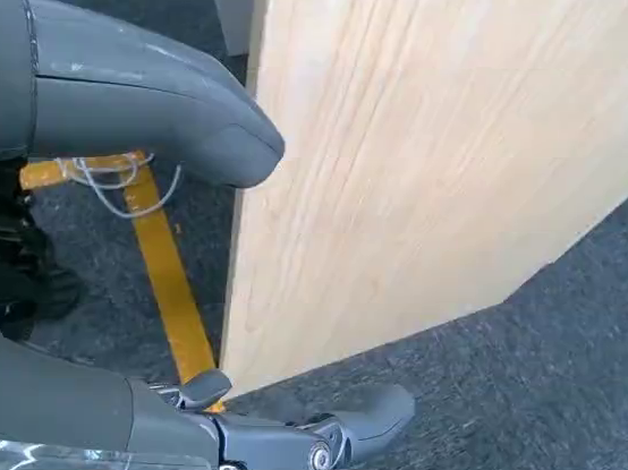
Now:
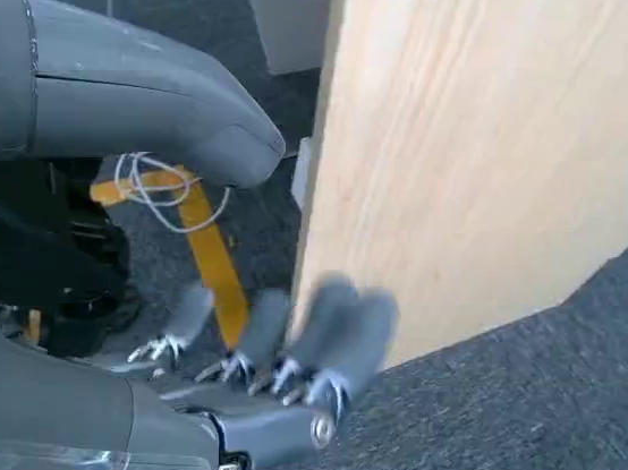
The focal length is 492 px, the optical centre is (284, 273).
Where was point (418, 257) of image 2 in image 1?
[355, 265]
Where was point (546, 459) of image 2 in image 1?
[475, 454]
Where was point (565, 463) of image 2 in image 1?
[492, 459]
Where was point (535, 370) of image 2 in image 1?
[471, 369]
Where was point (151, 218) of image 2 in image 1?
[95, 200]
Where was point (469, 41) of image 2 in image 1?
[399, 66]
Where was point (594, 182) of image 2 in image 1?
[530, 197]
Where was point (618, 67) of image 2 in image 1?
[551, 94]
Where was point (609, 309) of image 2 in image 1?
[544, 310]
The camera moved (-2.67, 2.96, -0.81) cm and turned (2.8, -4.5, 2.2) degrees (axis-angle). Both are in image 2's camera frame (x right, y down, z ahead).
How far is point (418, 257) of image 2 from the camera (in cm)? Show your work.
Match in image 1: (355, 265)
Lens distortion: small
With the camera's turn undone = (355, 265) rotated by (-2.8, 4.5, -2.2) degrees = (395, 286)
Shift in y = 286 − 257 = 29 px
Pixels from centre = 286 − 273 = 13 px
Depth = (focal length × move down − pixels from centre × move ahead) / shift = (492 × 2.96 − 13 × (-0.81)) / 29 = (1456.32 − (-10.53)) / 29 = 1466.85 / 29 = 50.6 cm
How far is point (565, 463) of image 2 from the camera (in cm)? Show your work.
Match in image 1: (492, 459)
Lens distortion: small
With the camera's turn undone = (492, 459) rotated by (-2.8, 4.5, -2.2) degrees = (552, 485)
Shift in y = 485 − 463 = 22 px
Pixels from centre = 485 − 273 = 212 px
Depth = (focal length × move down − pixels from centre × move ahead) / shift = (492 × 2.96 − 212 × (-0.81)) / 22 = (1456.32 − (-171.72)) / 22 = 1628.04 / 22 = 74.0 cm
